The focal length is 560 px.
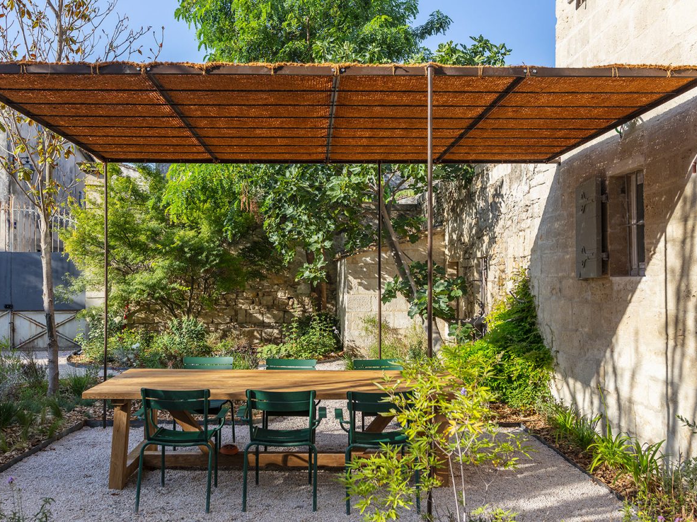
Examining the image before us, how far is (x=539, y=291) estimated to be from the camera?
22.1 feet

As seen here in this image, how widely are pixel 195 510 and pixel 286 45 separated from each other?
9.67 m

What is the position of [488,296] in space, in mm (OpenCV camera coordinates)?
(2093, 529, 8423)

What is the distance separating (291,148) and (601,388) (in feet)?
12.7

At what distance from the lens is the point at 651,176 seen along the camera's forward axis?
4.51 metres

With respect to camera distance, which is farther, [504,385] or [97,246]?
[97,246]

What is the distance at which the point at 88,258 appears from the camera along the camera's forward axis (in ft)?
33.4

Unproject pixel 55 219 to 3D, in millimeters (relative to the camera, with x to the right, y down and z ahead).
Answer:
(-6546, -939, 12533)

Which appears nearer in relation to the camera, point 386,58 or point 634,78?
point 634,78

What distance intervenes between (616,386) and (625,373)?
0.20 m

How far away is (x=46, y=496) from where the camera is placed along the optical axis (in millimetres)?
4279

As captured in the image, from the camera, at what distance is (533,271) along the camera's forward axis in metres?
6.90

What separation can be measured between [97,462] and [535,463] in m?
3.98

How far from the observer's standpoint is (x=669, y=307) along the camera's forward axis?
4261 mm

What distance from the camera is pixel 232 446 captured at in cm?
482

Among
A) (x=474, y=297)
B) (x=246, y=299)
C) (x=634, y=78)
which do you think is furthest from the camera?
(x=246, y=299)

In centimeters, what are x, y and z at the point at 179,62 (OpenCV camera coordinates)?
(-109, -129, 364)

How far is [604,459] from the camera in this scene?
4850 mm

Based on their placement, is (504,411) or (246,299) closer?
(504,411)

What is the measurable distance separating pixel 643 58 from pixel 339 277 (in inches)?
301

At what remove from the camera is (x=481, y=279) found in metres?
8.68

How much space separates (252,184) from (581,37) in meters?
6.24

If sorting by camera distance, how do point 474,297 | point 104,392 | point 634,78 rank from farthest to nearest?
point 474,297, point 104,392, point 634,78
